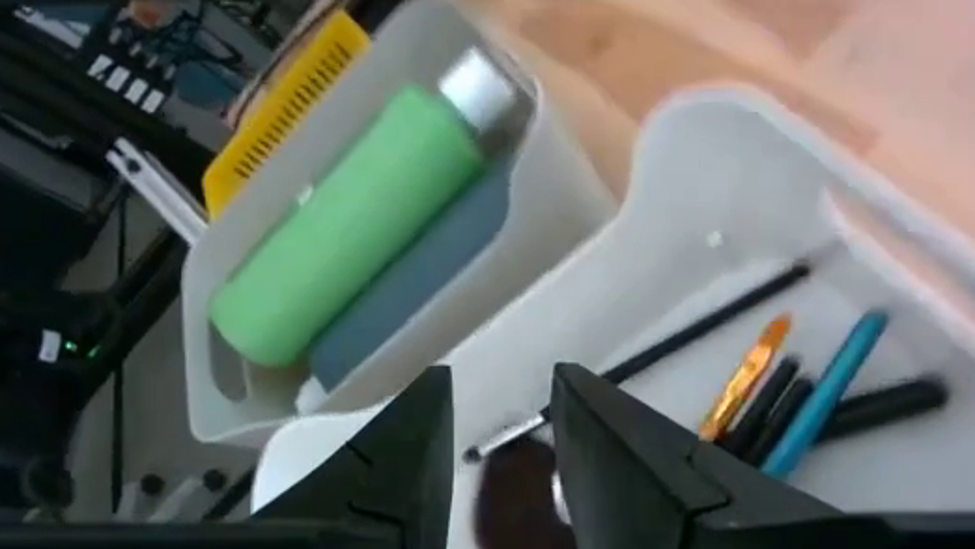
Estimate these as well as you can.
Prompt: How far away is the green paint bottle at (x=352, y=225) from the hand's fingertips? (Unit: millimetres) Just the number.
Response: 159

